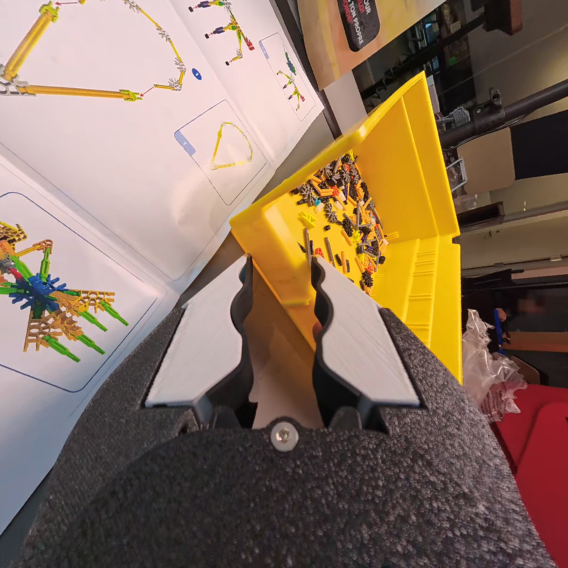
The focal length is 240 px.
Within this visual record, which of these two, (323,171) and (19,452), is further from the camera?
(323,171)

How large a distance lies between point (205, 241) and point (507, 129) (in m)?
1.82

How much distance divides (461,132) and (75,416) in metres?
0.58

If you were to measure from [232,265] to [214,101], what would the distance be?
0.434ft

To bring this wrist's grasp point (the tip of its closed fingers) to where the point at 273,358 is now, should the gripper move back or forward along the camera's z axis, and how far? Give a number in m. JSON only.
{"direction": "forward", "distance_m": 0.030}

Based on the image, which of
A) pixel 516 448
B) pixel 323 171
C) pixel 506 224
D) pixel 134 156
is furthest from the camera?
pixel 506 224

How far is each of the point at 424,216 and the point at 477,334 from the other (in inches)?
7.43

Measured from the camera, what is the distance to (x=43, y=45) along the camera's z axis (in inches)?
4.07

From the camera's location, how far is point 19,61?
0.319 ft

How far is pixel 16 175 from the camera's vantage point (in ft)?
0.30

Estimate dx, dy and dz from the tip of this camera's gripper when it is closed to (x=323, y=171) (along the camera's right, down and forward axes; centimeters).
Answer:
(4.3, -11.0, 11.1)

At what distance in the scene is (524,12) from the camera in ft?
7.32

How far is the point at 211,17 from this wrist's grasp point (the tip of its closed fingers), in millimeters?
192

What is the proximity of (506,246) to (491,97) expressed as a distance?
16.409ft

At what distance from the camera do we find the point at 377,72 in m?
2.85

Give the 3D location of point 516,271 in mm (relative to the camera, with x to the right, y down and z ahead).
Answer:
(3591, -199, 3688)

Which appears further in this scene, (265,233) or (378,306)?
(265,233)

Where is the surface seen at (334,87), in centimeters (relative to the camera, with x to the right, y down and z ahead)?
(7.0, -27.2, 33.1)

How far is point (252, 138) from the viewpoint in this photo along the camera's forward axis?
0.635 feet

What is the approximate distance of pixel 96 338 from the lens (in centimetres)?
10.5

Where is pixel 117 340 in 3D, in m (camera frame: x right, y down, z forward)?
(-0.077, 0.026, 0.110)

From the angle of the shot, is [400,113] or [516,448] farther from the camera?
[516,448]

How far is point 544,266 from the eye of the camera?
361.4cm

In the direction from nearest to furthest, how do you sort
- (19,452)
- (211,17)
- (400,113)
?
1. (19,452)
2. (211,17)
3. (400,113)

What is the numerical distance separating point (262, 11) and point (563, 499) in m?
0.75

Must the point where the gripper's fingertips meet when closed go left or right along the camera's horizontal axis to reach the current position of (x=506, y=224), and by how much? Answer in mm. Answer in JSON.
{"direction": "right", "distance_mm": 3708}

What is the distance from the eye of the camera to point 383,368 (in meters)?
0.07
